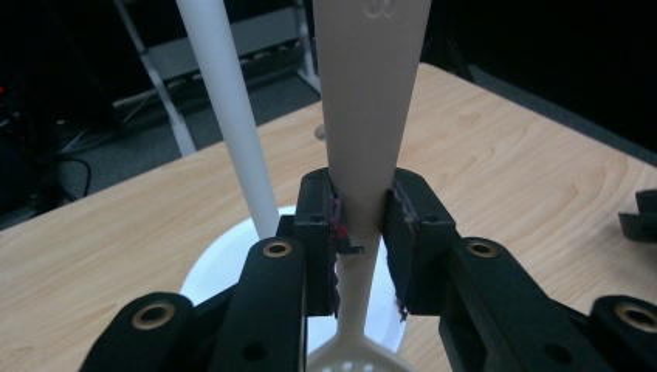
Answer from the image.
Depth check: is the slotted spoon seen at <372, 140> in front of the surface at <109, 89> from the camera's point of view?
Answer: Yes.
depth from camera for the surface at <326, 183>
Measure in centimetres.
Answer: 9.5 centimetres.
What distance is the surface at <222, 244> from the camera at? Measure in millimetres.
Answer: 358 millimetres.
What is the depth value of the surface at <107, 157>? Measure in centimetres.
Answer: 146.7 centimetres.
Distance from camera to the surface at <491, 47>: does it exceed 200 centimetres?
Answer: No.
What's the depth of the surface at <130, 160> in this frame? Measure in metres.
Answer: 1.437 metres.
